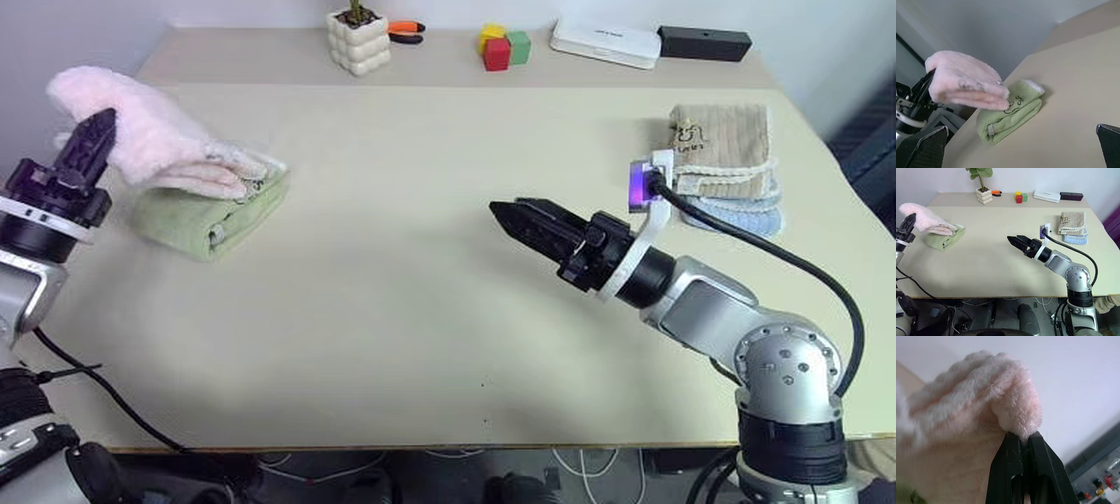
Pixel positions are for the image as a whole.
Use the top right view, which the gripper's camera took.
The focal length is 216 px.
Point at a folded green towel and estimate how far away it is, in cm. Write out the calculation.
Pixel: (1009, 114)
Edge pixels: (978, 135), (1039, 86)
Span in the image = sqrt((1039 - 978)^2 + (135 - 86)^2) = 78 px
Actual span: about 17.0 cm
Depth = focal length * actual span / span in the image = 216 * 17.0 / 78 = 47.1 cm
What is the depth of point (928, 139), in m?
0.08
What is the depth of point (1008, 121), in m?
0.45
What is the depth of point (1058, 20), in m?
0.83
